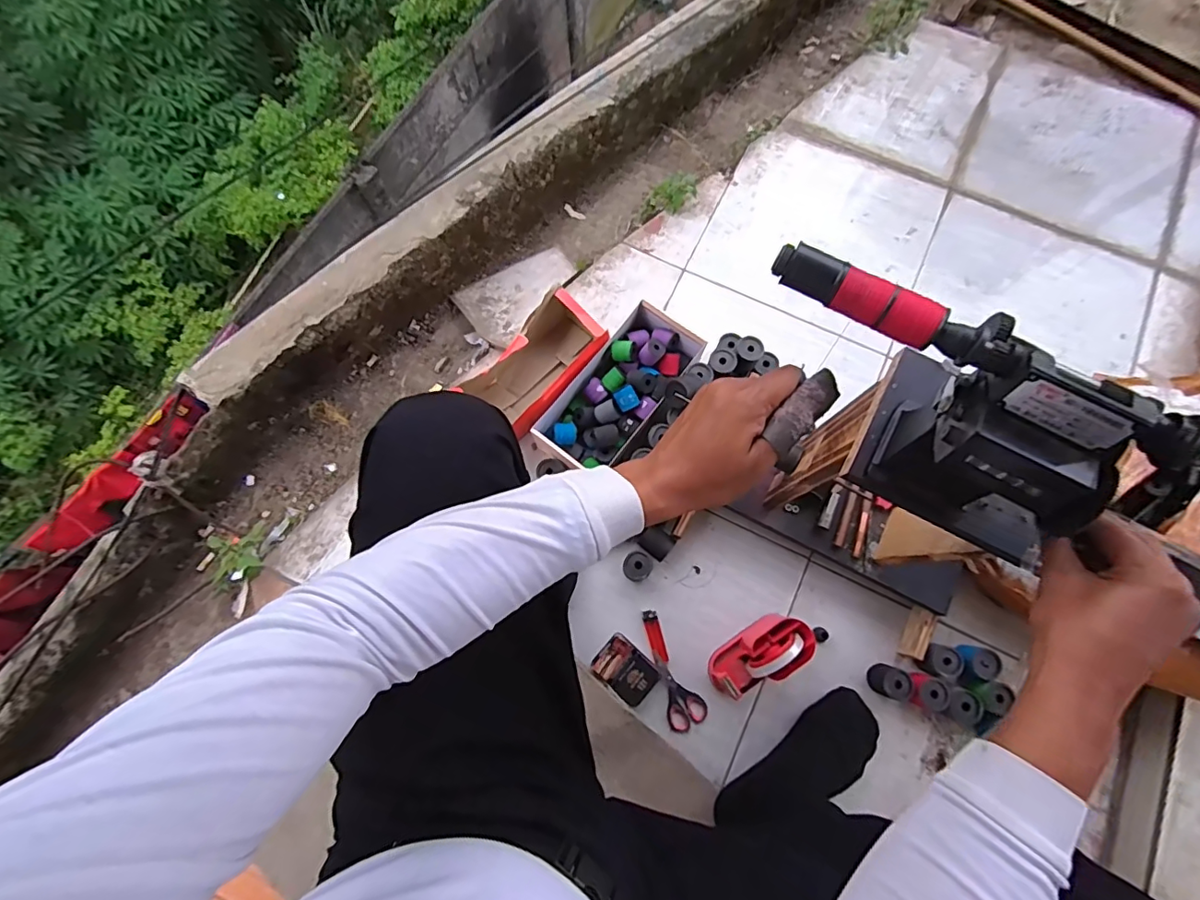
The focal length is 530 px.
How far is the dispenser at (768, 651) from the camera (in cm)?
76.8
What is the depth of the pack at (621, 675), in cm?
79.5
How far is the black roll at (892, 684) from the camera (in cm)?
77.9
